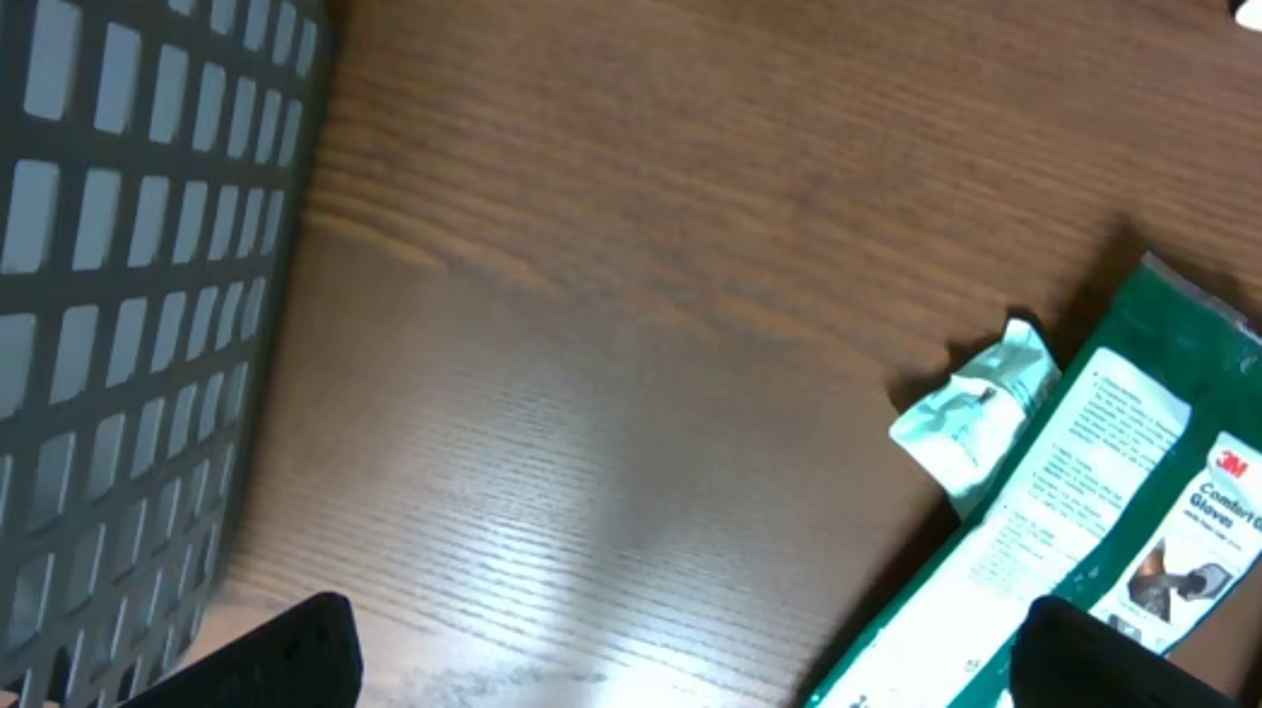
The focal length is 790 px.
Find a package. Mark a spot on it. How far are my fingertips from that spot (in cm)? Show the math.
Where the fingertips would meet: pixel (668, 638), depth: about 9.5 cm
Package: pixel (954, 432), depth: about 35.6 cm
Ahead = object depth - fingertip depth = 35.6 - 9.5 = 26.1 cm
Right of the fingertips: about 12.8 cm
Down from the fingertips: about -0.2 cm
Total distance = sqrt(ahead^2 + right^2 + down^2) = sqrt(26.1^2 + 12.8^2 + (-0.2)^2) = 29.1 cm
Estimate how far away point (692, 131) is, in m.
0.362
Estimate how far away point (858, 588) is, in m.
0.393
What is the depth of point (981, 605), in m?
0.356
